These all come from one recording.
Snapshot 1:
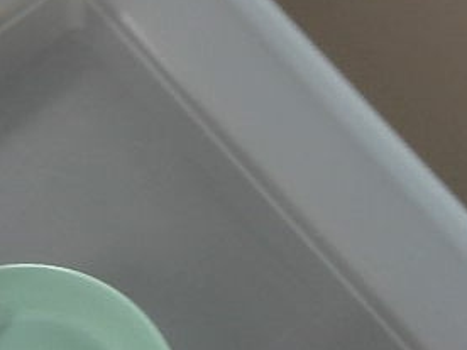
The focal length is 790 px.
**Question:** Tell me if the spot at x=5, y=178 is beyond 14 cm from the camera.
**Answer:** yes

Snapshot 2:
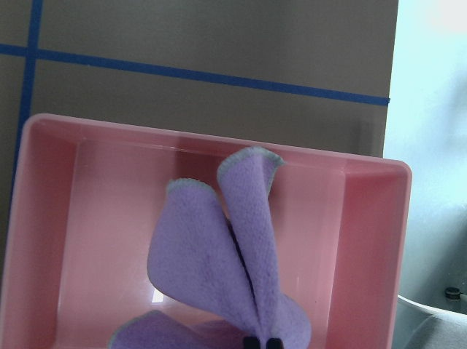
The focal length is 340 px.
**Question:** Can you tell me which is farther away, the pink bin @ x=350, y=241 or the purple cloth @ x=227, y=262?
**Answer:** the pink bin

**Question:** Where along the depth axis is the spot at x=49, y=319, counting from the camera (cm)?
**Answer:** 33.6 cm

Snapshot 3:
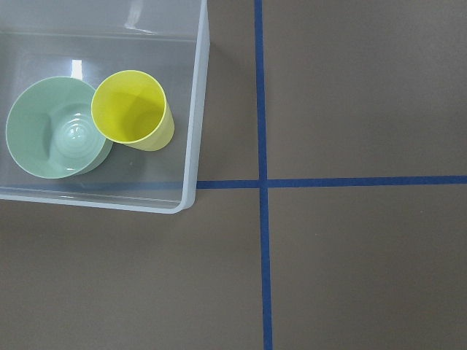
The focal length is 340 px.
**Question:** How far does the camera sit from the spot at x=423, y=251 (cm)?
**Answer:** 38.9 cm

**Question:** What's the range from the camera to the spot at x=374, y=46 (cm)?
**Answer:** 42.6 cm

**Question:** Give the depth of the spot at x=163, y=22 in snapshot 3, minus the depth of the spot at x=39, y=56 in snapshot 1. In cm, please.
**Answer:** 6.9 cm

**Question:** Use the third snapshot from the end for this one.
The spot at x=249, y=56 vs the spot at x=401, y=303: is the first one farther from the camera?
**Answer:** no

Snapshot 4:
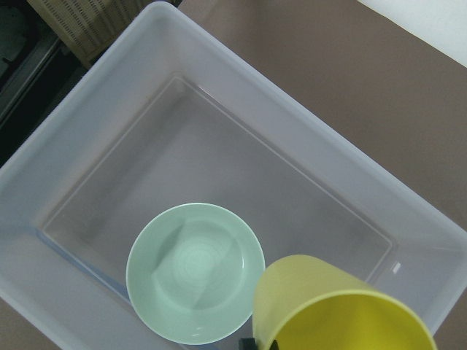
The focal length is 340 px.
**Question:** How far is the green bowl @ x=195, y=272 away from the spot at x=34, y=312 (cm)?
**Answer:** 14.3 cm

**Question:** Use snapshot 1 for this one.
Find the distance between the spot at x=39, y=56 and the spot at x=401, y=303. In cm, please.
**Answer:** 19.4 cm

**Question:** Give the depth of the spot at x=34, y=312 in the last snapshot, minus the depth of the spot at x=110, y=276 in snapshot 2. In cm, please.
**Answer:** -11.9 cm

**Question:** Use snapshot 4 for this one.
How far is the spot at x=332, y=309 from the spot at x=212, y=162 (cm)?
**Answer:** 18.9 cm

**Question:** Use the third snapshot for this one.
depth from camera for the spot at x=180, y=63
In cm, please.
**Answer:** 43.6 cm

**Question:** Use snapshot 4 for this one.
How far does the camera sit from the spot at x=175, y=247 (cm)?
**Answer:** 34.0 cm

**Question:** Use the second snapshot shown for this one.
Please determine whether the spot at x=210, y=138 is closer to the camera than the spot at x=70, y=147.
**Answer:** yes

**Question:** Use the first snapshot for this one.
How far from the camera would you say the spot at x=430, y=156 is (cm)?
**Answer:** 37.2 cm

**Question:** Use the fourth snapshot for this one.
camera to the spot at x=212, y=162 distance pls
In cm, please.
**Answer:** 35.3 cm

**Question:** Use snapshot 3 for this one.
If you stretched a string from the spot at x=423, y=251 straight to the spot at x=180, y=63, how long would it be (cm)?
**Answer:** 37.2 cm

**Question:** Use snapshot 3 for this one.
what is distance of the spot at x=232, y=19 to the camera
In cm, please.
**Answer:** 44.0 cm

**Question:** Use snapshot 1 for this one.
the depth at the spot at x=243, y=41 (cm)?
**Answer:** 29.3 cm

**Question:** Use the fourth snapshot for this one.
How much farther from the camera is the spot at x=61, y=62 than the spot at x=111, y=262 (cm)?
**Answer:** 80.8 cm

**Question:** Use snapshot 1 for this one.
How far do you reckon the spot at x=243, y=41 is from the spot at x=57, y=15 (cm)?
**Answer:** 11.1 cm

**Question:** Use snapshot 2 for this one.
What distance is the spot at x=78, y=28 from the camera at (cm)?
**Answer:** 35.2 cm

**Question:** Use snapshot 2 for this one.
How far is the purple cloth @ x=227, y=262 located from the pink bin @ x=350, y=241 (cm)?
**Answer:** 23.9 cm

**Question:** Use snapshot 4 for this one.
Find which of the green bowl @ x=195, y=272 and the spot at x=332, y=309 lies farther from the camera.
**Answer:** the green bowl @ x=195, y=272

